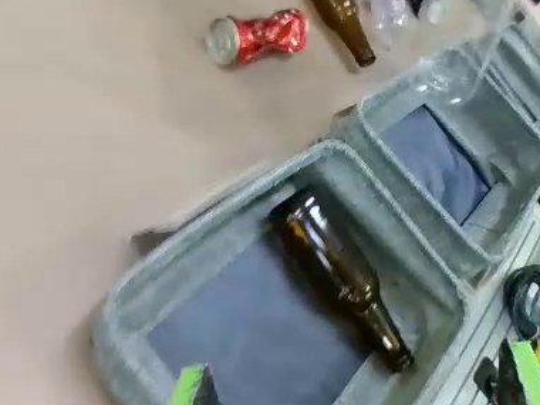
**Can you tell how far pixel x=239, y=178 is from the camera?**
19.7 in

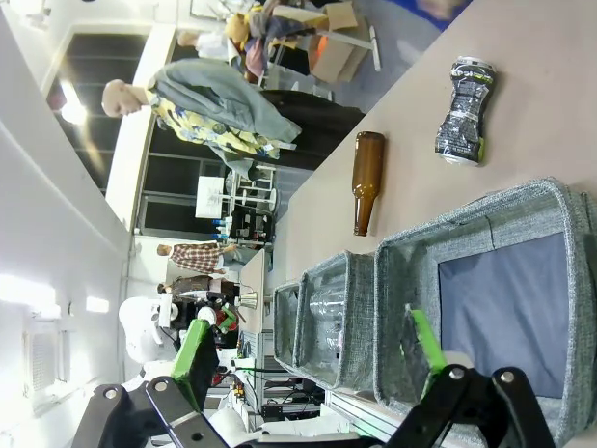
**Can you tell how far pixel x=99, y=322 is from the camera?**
152.5 in

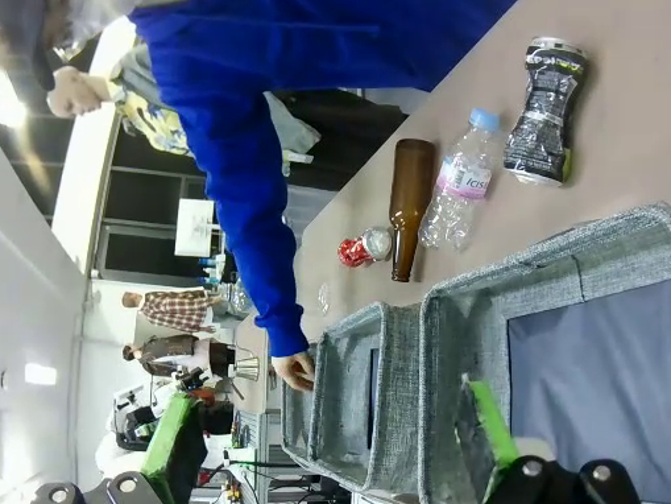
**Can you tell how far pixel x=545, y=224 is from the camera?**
16.7 in

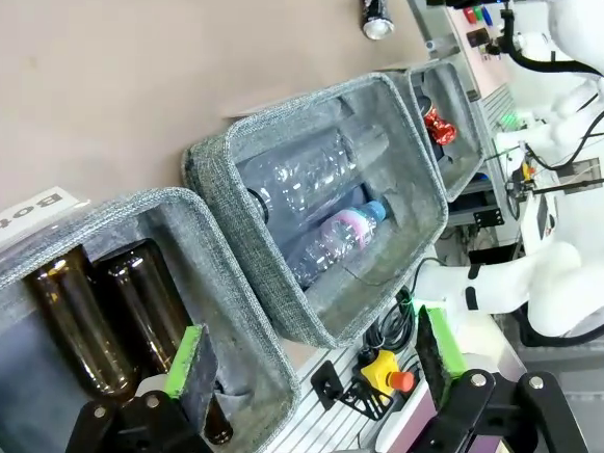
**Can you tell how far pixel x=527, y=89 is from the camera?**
85.8 in

